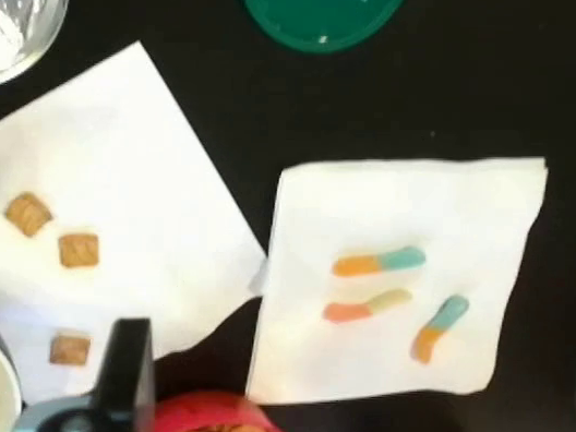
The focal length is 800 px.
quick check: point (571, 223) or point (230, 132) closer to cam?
point (230, 132)
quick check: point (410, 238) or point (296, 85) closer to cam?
point (296, 85)
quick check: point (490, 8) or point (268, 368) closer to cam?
point (490, 8)
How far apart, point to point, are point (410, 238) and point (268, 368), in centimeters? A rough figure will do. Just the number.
12
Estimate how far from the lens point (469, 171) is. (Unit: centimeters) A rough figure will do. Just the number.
47
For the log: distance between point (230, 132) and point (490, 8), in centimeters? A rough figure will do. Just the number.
15
